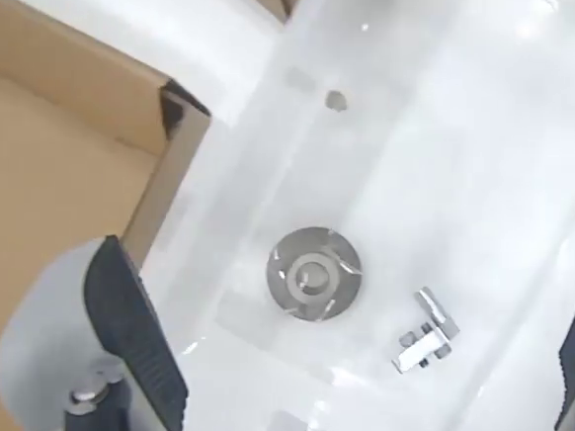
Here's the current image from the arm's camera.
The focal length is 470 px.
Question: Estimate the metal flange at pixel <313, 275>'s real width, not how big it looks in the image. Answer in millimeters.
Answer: 55 mm.

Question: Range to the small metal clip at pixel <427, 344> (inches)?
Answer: 10.9 in.

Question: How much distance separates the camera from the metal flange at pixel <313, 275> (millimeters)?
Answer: 278 mm.

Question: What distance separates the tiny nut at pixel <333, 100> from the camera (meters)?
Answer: 0.278 m.

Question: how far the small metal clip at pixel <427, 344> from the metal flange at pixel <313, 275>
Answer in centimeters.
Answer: 7.8 cm.

